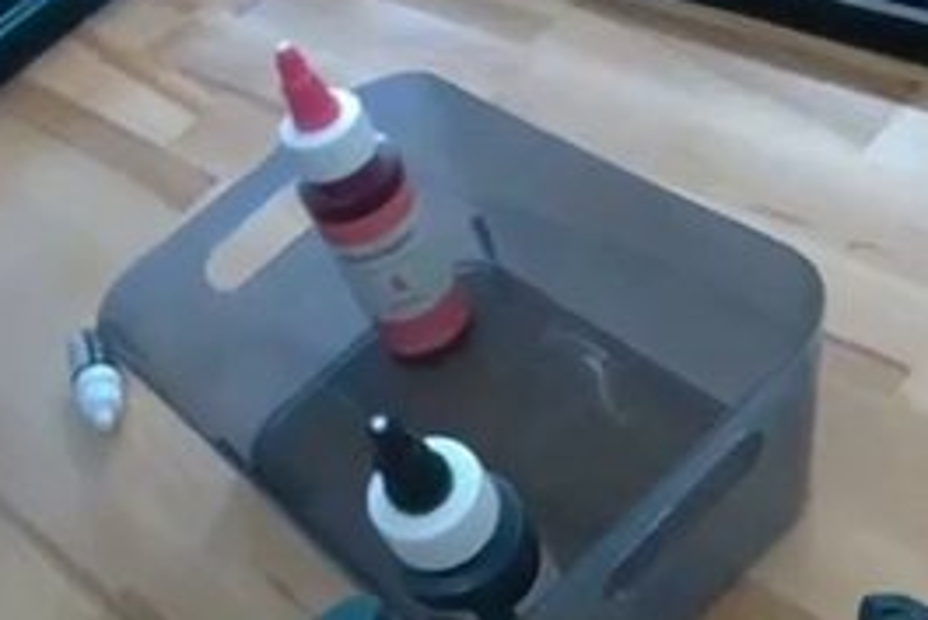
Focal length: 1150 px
The depth at the red-capped bottle located at (355, 190) is 35.4 cm.
From the image, the width of the red-capped bottle located at (355, 190) is estimated at 3.2 cm.
Based on the photo, the length of the red-capped bottle located at (355, 190) is estimated at 11.4 cm.
